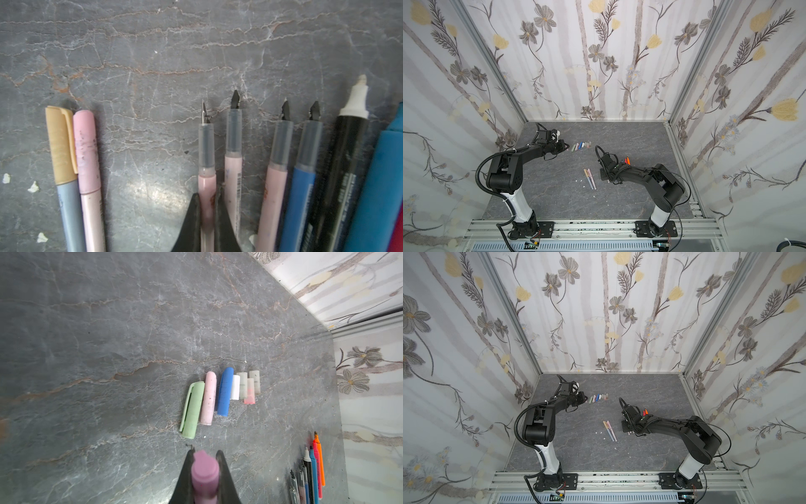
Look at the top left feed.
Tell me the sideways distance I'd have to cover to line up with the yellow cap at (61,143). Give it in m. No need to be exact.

left: 0.11 m

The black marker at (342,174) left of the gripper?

nope

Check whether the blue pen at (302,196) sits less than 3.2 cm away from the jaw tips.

nope

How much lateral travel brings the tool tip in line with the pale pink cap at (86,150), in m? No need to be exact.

left: 0.09 m

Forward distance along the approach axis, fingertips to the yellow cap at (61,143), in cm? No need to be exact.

about 3 cm

